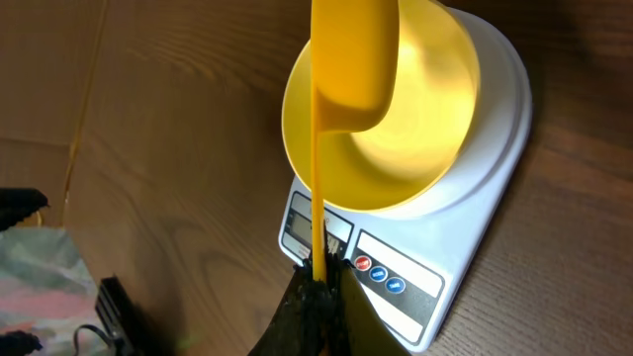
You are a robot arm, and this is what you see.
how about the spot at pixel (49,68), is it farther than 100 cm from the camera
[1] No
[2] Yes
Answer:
[1]
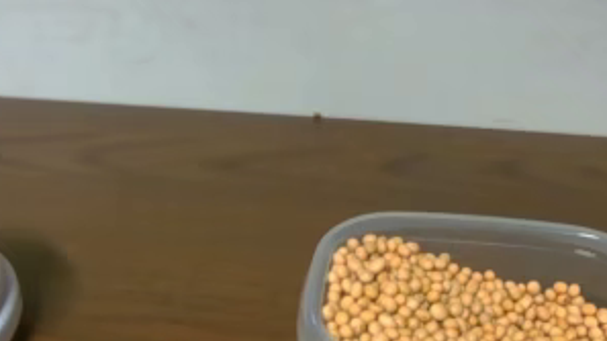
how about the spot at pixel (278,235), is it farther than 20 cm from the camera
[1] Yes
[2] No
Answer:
[1]
